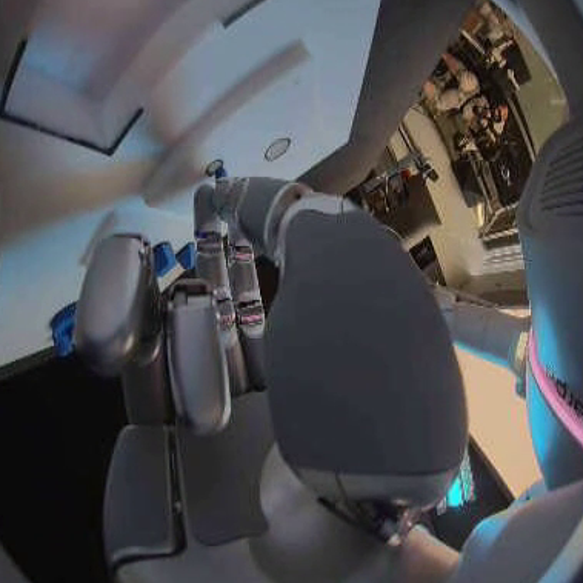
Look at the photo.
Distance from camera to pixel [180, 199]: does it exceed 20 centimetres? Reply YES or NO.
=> NO
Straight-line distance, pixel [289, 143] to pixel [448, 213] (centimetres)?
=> 326.7 centimetres
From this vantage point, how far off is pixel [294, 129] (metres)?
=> 0.128 metres
